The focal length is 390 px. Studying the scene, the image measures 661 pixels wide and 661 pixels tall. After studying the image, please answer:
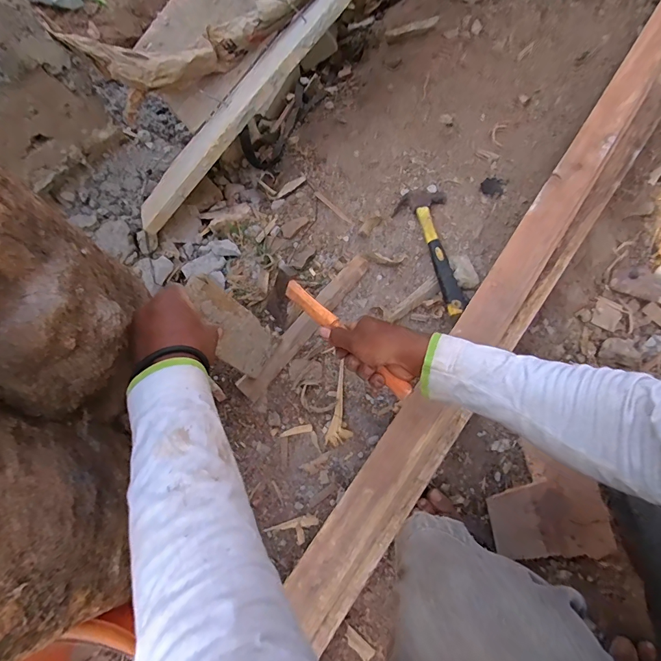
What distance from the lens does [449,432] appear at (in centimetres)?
56.7

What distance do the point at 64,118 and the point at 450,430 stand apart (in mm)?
803

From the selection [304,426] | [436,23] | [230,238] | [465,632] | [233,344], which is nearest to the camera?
[465,632]

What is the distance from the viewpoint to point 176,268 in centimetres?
70.8

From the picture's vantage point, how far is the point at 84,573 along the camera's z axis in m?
0.34

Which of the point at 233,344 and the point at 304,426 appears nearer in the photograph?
the point at 233,344

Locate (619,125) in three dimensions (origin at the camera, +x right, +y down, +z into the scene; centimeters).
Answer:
(49.0, -34.7, 66.5)

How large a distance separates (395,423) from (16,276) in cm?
43.9

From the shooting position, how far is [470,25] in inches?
35.39

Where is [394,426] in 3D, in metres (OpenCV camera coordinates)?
(0.088, 0.133, 0.541)

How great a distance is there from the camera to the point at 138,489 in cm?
26.5

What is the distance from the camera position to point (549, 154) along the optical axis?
31.49 inches

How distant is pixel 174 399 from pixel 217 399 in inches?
13.79

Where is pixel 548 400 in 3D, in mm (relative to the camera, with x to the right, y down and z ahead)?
(204, 66, 366)

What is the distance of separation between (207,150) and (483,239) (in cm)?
50.6

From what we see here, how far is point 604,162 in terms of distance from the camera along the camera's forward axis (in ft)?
2.19

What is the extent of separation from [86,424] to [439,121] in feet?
2.68

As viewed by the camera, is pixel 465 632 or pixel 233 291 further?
pixel 233 291

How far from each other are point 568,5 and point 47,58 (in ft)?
3.46

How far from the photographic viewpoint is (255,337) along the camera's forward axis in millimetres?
565

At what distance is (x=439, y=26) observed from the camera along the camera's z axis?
898 millimetres

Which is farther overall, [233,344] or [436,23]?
[436,23]

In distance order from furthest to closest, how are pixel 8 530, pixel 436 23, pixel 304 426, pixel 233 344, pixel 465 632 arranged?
1. pixel 436 23
2. pixel 304 426
3. pixel 233 344
4. pixel 8 530
5. pixel 465 632
